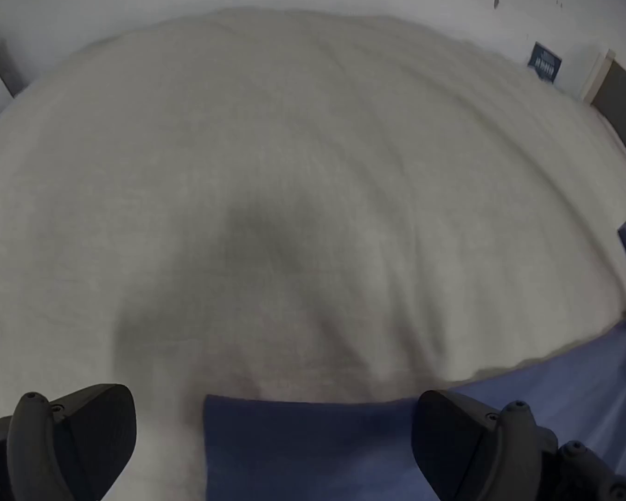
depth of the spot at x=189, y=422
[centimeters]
9.1 centimeters.
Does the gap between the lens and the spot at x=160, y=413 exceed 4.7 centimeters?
Yes.
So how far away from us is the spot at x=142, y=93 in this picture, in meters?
0.217 meters.
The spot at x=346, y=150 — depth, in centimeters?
17.7 centimeters.
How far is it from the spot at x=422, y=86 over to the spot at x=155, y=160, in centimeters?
28.2 centimeters.
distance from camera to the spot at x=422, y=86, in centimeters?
24.9 centimeters.
